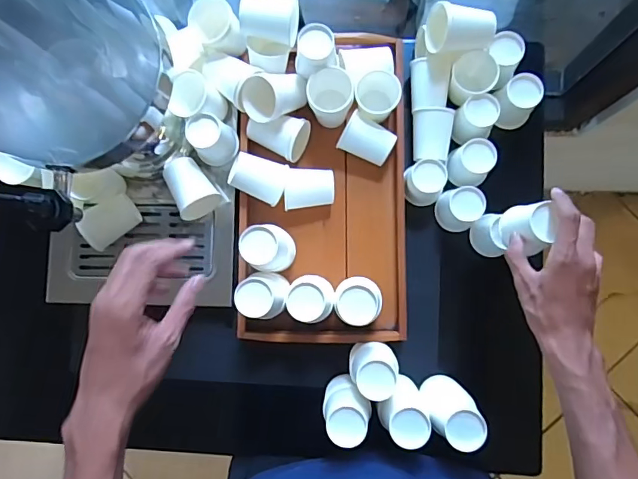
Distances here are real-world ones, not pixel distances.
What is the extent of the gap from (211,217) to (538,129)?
46.5 cm

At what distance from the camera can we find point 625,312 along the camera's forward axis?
1.311 meters

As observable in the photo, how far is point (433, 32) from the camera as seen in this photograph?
1.949 feet

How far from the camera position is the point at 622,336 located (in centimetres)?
131.0

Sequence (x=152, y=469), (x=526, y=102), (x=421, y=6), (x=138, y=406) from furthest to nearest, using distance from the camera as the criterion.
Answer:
1. (x=152, y=469)
2. (x=421, y=6)
3. (x=526, y=102)
4. (x=138, y=406)

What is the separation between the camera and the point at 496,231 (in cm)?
56.5

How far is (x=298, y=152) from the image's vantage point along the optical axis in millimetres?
652

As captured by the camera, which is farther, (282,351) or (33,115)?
(282,351)

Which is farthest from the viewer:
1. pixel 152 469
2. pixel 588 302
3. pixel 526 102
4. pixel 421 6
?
pixel 152 469

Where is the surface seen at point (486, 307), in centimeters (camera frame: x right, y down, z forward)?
(28.9, 11.7, 80.6)

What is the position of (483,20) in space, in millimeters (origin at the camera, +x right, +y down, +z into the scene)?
(201, -268, 573)

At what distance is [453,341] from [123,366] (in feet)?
1.999

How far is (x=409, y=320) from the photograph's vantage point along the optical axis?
64.1cm

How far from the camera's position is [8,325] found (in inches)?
26.73

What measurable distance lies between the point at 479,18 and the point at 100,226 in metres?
0.543

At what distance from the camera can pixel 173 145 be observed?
0.643 meters

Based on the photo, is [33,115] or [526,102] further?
[526,102]

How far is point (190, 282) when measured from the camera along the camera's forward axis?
0.406 meters

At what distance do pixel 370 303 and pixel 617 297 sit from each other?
1.130m

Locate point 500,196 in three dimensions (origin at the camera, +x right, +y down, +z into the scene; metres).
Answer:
(0.261, -0.062, 0.675)

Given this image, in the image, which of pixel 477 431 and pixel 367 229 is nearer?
pixel 477 431

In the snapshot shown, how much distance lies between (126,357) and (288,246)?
0.269 m

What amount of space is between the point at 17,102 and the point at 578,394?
24.62 inches
